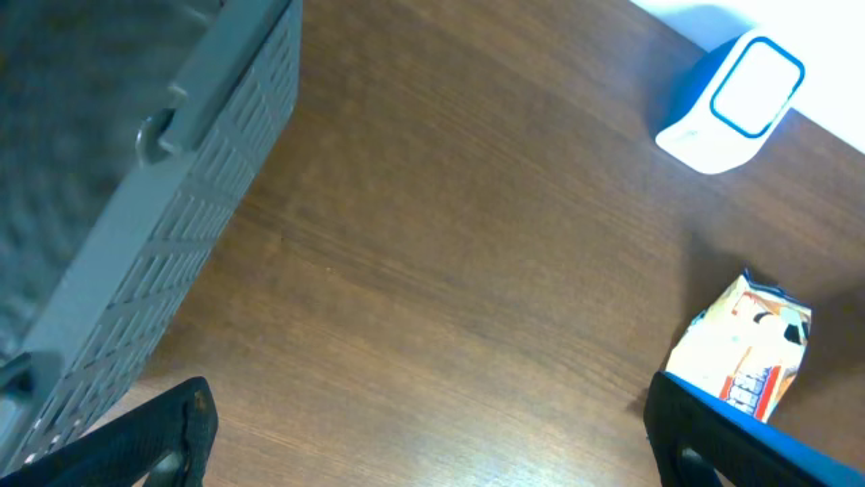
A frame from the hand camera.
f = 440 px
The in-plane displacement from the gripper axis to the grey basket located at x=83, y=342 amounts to 0.118 metres left and 0.022 metres down.
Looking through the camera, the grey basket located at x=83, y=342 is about 0.146 metres away.
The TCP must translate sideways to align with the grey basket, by 0.118 metres left.
